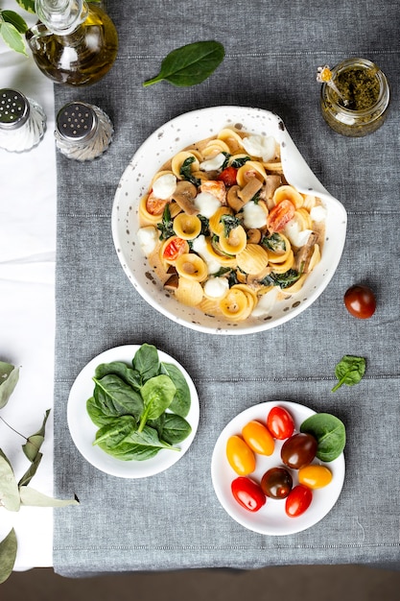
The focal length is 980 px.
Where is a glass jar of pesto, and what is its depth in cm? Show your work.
Position in the image: (356, 98)
Edge pixels: (348, 135), (364, 59)
Size in the image = √((364 − 348)² + (135 − 59)²) = 78 px
Real size ≈ 7.3 cm
Distance = focal length × real size ÷ size in the image = 980 × 7.3 ÷ 78 = 91.7 cm
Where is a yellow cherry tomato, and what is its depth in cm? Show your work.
Position in the image: (240, 456)
Edge pixels: (231, 436), (247, 473)
Size in the image = √((247 − 231)² + (473 − 436)²) = 40 px
Real size ≈ 3.9 cm
Distance = focal length × real size ÷ size in the image = 980 × 3.9 ÷ 40 = 95.5 cm
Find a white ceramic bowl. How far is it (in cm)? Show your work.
Position in the image: (166, 151)
Edge pixels: (135, 155), (323, 289)
Size in the image = √((323 − 135)² + (289 − 155)²) = 231 px
Real size ≈ 21.6 cm
Distance = focal length × real size ÷ size in the image = 980 × 21.6 ÷ 231 = 91.6 cm
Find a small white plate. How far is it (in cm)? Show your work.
Position in the image: (272, 507)
Edge pixels: (229, 421), (310, 526)
Size in the image = √((310 − 229)² + (526 − 421)²) = 133 px
Real size ≈ 12.7 cm
Distance = focal length × real size ÷ size in the image = 980 × 12.7 ÷ 133 = 93.6 cm
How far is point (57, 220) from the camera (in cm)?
97.4
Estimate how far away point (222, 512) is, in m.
0.961
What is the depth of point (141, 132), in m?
0.972
